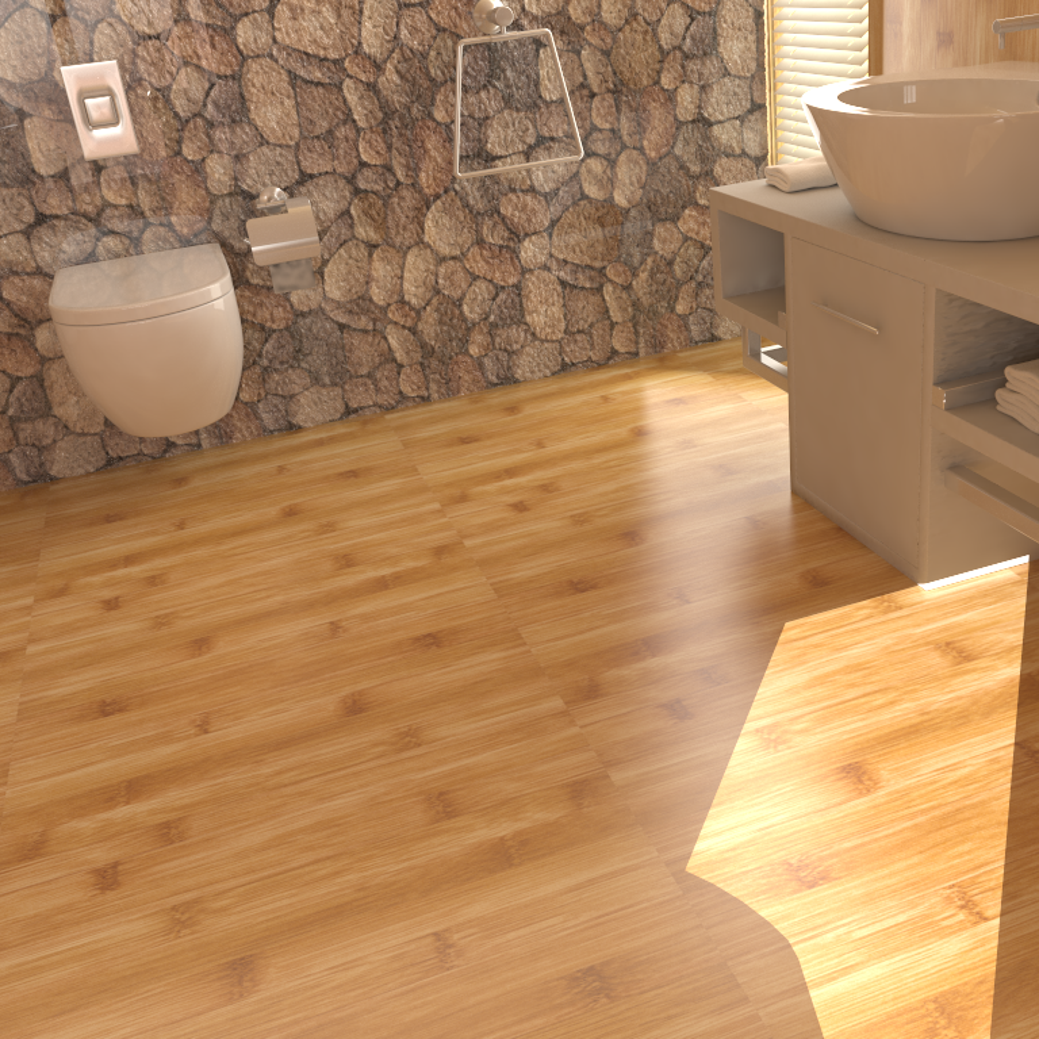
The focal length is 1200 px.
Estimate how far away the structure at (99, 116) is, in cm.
265.3
